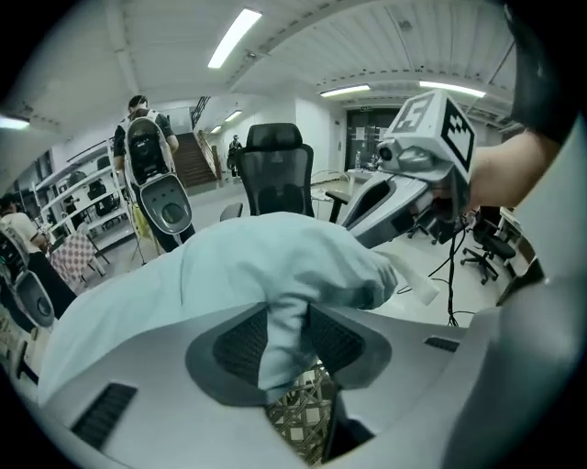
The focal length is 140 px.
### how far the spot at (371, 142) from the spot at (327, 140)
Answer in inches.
roughly 62.8 inches

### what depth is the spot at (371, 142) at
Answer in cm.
roughly 377.9 centimeters

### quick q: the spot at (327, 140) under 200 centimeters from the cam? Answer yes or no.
no

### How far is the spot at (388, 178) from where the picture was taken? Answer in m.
roughly 0.133 meters

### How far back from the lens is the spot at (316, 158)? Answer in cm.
roughly 370.0 centimeters

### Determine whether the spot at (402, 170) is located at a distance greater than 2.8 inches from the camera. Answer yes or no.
yes

